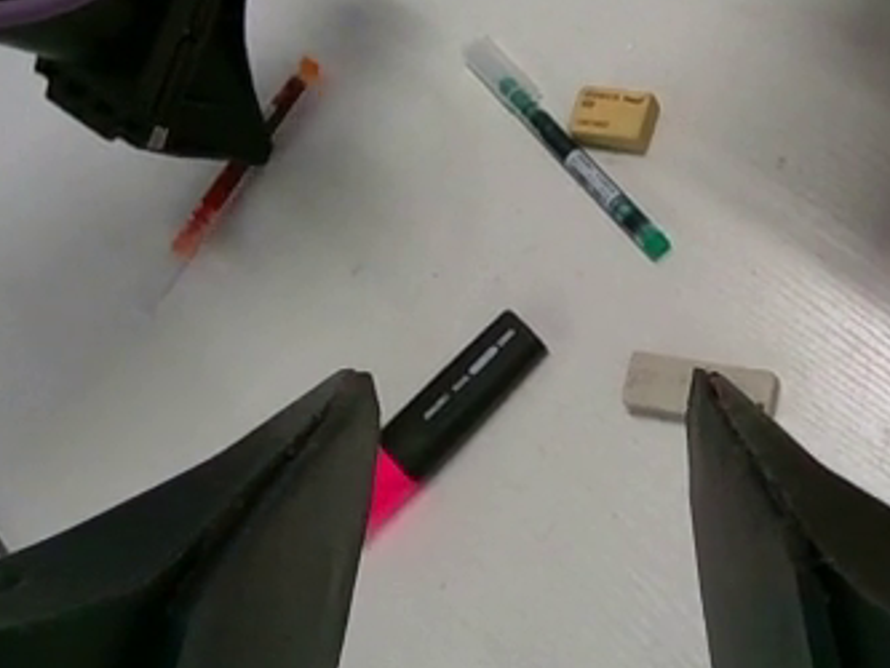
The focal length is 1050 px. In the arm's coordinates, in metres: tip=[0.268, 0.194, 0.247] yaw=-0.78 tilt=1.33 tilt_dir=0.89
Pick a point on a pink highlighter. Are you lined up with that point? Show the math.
Pink highlighter: pixel (434, 423)
Going straight down, the gripper lands at: (801, 598)
Error right in the image ≈ -0.133 m
Error up in the image ≈ 0.068 m
Image right, in the arm's axes = (cos(yaw), sin(yaw)) = (cos(-0.78), sin(-0.78)) = (0.711, -0.703)
Image up, in the arm's axes = (-sin(yaw), cos(yaw)) = (0.703, 0.711)
Move = error right × image right + error up × image up = -0.133 × (0.711, -0.703) + 0.068 × (0.703, 0.711) = (-0.047, 0.142) m
Target = tip + move = (0.268, 0.194) + (-0.047, 0.142) = (0.221, 0.336) m
Distance to move = √((-0.047)² + 0.142²) = 0.150 m
Lined up (within 0.02 m)? 0.150 ≥ 0.02, so no
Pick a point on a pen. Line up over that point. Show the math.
Pen: pixel (487, 62)
Going straight down, the gripper lands at: (801, 598)
Error right in the image ≈ -0.120 m
Error up in the image ≈ 0.235 m
Image right, in the arm's axes = (cos(yaw), sin(yaw)) = (cos(-0.78), sin(-0.78)) = (0.711, -0.703)
Image up, in the arm's axes = (-sin(yaw), cos(yaw)) = (0.703, 0.711)
Move = error right × image right + error up × image up = -0.120 × (0.711, -0.703) + 0.235 × (0.703, 0.711) = (0.080, 0.251) m
Target = tip + move = (0.268, 0.194) + (0.080, 0.251) = (0.348, 0.445) m
Distance to move = √(0.080² + 0.251²) = 0.263 m
Lined up before moving (within 0.02 m)? 0.263 ≥ 0.02, so no
